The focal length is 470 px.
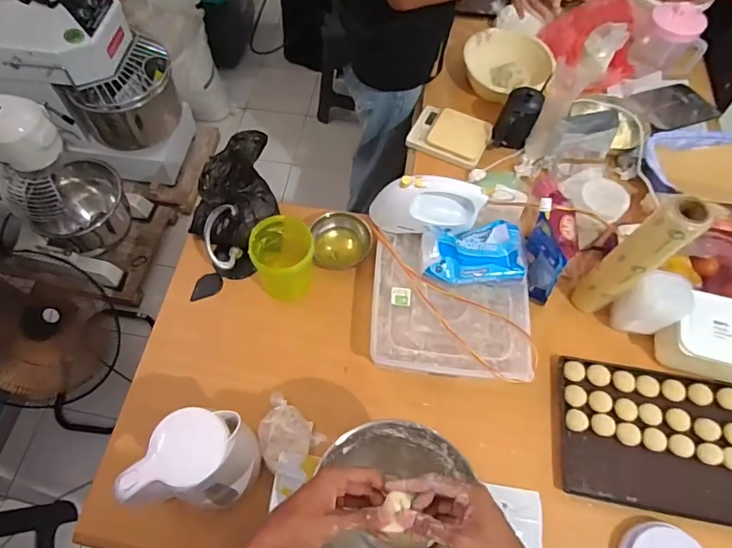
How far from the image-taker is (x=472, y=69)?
1272mm

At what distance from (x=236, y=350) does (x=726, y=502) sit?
2.870 ft

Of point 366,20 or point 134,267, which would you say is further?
point 134,267

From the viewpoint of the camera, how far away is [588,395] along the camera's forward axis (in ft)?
2.918

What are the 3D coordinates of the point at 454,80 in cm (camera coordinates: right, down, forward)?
(21.8, -49.7, 123.9)

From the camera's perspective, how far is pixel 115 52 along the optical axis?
1.394 m

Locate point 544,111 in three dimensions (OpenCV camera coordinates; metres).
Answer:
(0.391, -0.364, 1.101)

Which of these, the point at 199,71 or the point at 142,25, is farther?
the point at 199,71

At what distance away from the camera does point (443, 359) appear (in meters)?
0.841

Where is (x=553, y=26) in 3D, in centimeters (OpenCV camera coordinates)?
(47.9, -64.4, 128.7)

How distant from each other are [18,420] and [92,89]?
1.102 meters

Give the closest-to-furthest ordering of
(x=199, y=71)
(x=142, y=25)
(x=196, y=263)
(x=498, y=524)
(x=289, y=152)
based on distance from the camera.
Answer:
(x=498, y=524) → (x=196, y=263) → (x=142, y=25) → (x=199, y=71) → (x=289, y=152)

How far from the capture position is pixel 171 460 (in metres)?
0.599

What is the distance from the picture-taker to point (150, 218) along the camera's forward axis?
1.722 meters

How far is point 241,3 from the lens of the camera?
6.671 ft

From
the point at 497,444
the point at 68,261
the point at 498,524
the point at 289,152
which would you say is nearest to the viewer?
the point at 498,524

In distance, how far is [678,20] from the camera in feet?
3.939

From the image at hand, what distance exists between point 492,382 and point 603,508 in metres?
0.252

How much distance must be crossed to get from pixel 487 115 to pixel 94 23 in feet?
3.799

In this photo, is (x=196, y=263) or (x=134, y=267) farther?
(x=134, y=267)

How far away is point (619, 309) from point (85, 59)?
1.553 m

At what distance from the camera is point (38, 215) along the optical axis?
53.18 inches

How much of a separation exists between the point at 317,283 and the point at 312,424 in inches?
11.20
